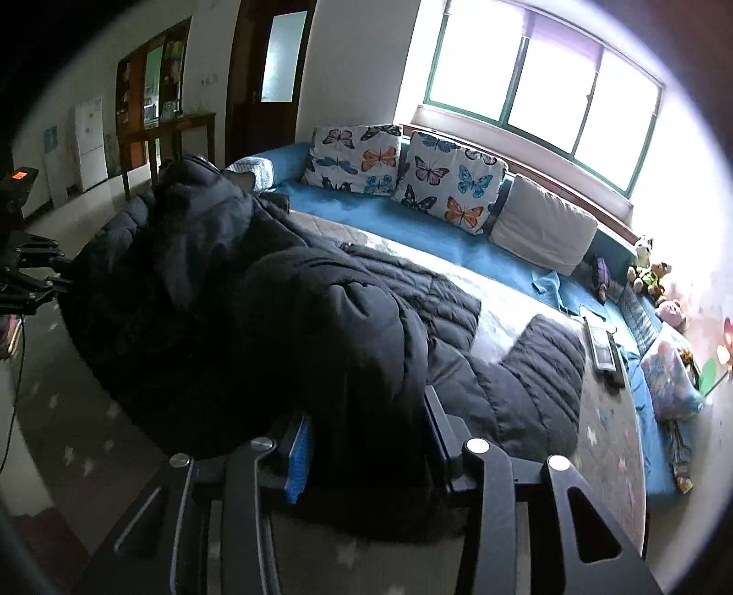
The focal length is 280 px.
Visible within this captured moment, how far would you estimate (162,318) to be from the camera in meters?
0.189

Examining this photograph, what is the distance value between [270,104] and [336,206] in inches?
52.78

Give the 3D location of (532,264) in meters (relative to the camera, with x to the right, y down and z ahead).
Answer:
(0.855, -0.269, 1.276)

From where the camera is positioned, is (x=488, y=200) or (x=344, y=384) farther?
(x=488, y=200)

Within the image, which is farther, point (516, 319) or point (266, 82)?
point (266, 82)

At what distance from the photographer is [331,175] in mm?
1437

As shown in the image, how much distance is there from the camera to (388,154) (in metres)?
1.377

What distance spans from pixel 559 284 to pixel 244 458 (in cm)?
141.6

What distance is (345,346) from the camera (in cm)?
8.8

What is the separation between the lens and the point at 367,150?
54.37 inches

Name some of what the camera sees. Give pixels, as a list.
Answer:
- door (270,78)
- jacket sleeve (545,361)

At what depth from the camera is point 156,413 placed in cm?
17.7

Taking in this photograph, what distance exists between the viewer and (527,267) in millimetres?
1229

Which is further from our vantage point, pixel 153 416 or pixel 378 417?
pixel 153 416

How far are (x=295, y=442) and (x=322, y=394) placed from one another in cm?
2.0

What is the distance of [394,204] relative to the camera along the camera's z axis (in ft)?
4.624

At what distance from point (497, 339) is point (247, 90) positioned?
2.574 metres

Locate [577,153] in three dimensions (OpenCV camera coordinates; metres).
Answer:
(1.671, -1.303, 1.511)
